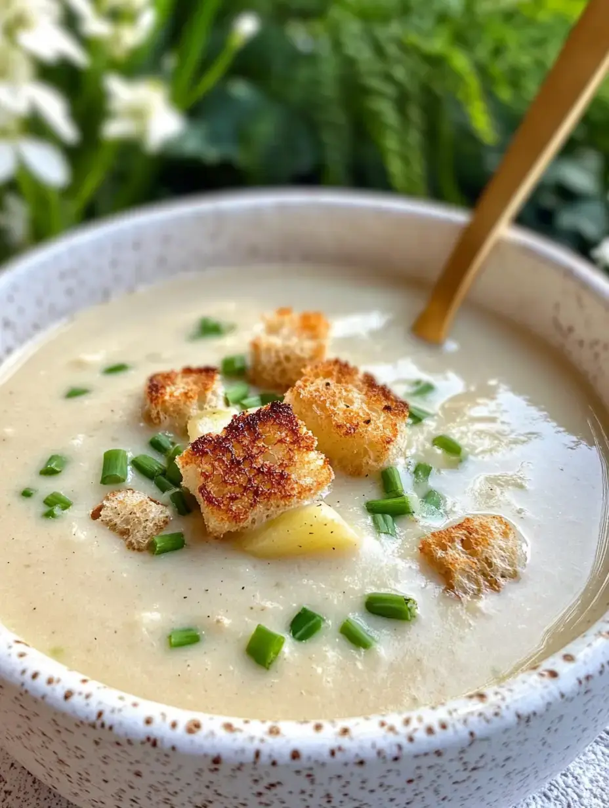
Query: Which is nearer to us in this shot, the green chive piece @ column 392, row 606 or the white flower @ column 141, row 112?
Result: The green chive piece
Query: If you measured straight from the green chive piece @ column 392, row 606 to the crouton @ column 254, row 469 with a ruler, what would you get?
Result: About 39 mm
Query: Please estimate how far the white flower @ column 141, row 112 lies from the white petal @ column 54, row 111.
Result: About 31 mm
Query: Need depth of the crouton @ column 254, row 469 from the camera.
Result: About 267 mm
